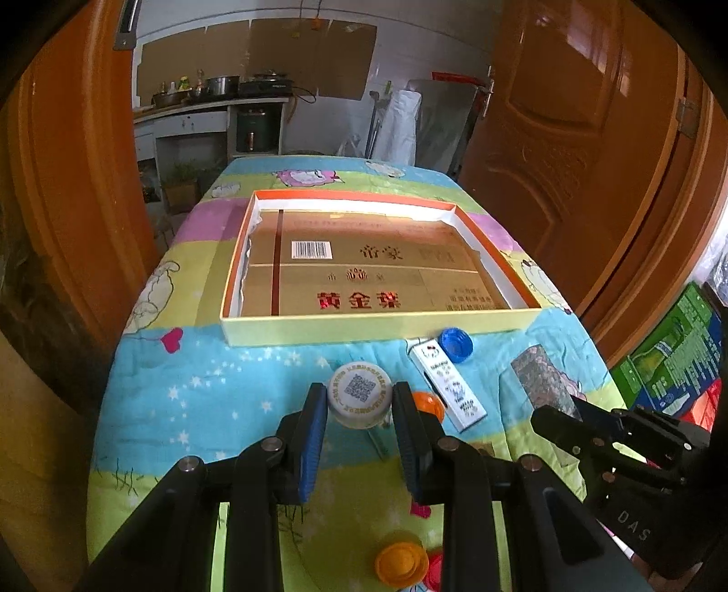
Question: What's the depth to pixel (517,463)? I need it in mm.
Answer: 65 millimetres

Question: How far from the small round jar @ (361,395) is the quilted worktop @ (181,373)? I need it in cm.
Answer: 14.5 centimetres

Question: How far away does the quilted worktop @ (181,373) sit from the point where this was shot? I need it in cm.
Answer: 17.4 centimetres

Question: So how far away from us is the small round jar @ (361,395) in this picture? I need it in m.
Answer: 0.117 metres

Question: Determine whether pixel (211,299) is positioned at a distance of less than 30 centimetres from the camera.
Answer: yep

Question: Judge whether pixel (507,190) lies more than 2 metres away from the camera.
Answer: nope

